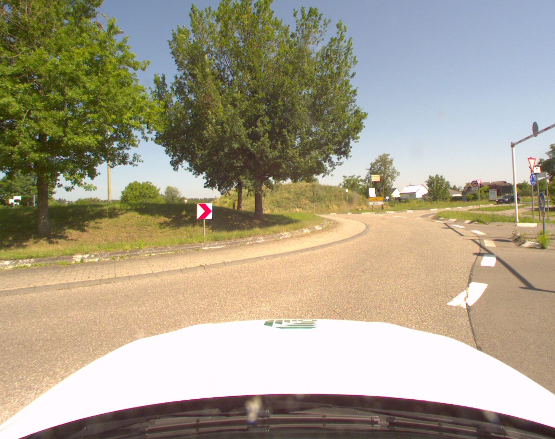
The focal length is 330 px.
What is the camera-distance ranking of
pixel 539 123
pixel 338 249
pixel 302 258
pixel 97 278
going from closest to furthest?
1. pixel 97 278
2. pixel 302 258
3. pixel 338 249
4. pixel 539 123

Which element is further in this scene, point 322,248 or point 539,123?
point 539,123

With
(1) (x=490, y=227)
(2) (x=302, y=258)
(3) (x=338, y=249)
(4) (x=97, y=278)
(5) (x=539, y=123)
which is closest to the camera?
(4) (x=97, y=278)

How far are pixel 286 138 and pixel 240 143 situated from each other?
1.70 meters

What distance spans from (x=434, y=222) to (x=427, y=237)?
659 cm

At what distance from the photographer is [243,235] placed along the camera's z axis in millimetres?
10803

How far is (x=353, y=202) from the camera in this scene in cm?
4734

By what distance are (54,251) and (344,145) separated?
1144 cm

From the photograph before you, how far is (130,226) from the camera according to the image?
40.1 ft

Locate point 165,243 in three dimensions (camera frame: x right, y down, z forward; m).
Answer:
(-3.11, 0.64, 9.21)

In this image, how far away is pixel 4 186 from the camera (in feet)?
212

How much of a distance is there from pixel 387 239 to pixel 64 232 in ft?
35.5

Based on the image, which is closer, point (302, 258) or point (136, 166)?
point (302, 258)

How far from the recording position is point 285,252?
349 inches

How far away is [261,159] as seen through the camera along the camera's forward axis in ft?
43.2

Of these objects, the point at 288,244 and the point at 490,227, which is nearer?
the point at 288,244

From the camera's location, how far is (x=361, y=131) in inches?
578

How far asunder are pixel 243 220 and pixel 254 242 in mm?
4931

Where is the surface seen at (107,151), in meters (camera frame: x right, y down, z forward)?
(-6.26, -2.50, 12.00)

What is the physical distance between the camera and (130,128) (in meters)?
10.9

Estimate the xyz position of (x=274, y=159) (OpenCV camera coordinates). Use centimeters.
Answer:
(-8, -226, 1217)

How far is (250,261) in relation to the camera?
793cm

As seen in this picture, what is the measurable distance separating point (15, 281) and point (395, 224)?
15520 mm
